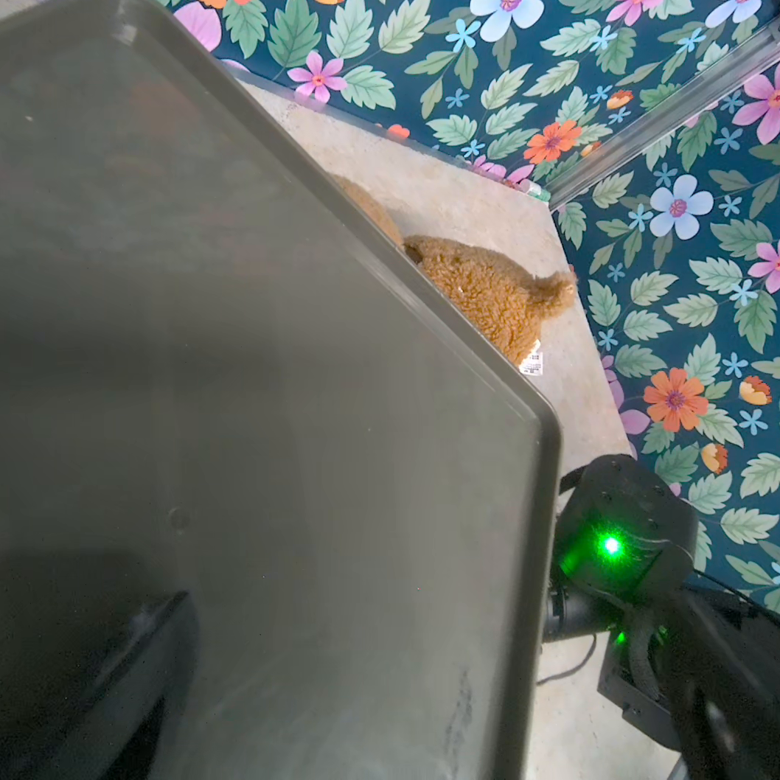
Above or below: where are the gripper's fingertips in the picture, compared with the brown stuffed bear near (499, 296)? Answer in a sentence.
The gripper's fingertips appear below the brown stuffed bear near (499, 296) in the picture.

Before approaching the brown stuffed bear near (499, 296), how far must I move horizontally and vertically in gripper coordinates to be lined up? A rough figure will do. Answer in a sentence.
The in-plane displacement from the gripper axis to the brown stuffed bear near (499, 296) amounts to 49 mm to the right and 53 mm down.

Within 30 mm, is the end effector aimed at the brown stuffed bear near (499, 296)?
no

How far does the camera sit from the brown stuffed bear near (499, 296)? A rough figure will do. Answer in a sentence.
From the viewpoint of this photo, the brown stuffed bear near (499, 296) is 375 mm away.

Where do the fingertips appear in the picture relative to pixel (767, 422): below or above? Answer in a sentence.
In the picture, the fingertips are below pixel (767, 422).

